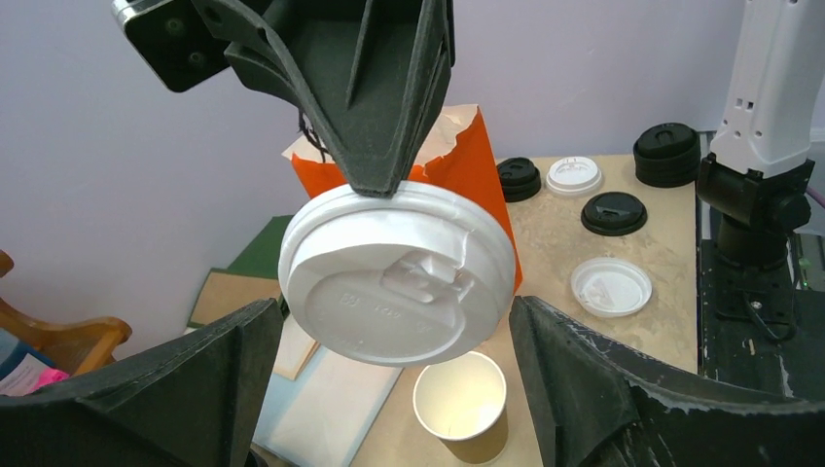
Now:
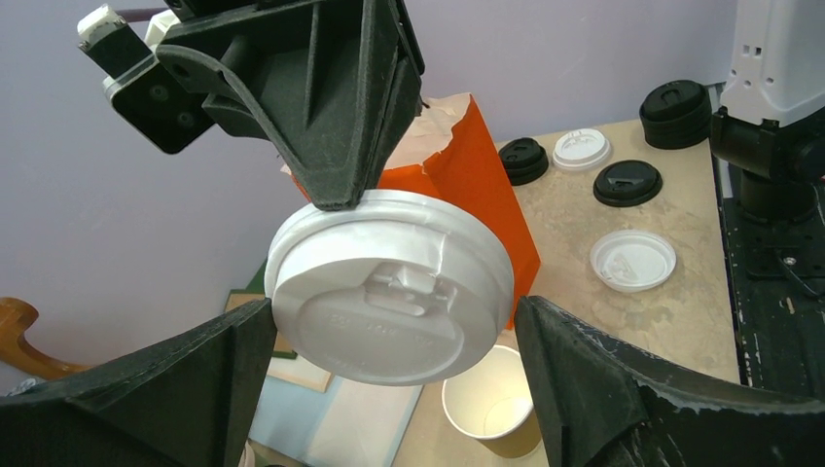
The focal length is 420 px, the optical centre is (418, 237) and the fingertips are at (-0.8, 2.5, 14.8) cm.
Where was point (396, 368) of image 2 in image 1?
[390, 350]
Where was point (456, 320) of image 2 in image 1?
[463, 309]
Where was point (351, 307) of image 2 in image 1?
[365, 288]
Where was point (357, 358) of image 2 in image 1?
[356, 336]
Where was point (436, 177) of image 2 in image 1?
[435, 181]
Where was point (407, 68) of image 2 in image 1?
[444, 63]
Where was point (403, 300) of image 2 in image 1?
[415, 286]
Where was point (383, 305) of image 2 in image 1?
[396, 289]
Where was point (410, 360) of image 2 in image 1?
[406, 343]
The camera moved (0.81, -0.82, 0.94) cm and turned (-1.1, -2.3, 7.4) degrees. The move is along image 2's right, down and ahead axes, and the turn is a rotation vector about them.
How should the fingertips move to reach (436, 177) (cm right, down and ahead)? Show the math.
In image 1: (435, 181)
Lens distortion: small
Corrected for the turn = (435, 181) rotated by (1.1, 2.3, -7.4) degrees = (444, 170)
Disparity in x = 444 - 436 = 8 px, too small to triangulate
Estimated depth: about 36.9 cm
Right of the camera = (x - centre x) * depth / focal length = (436 - 418) * 36.9 / 420 = 1.6 cm
Down from the camera = (y - centre y) * depth / focal length = (177 - 237) * 36.9 / 420 = -5.3 cm
From the fingertips = (right, down, depth) - fingertips = (1.6, -5.3, 36.9) - (-0.8, 2.5, 14.8) = (2.4, -7.8, 22.1) cm
If I closed now, would that point be between the fingertips? no
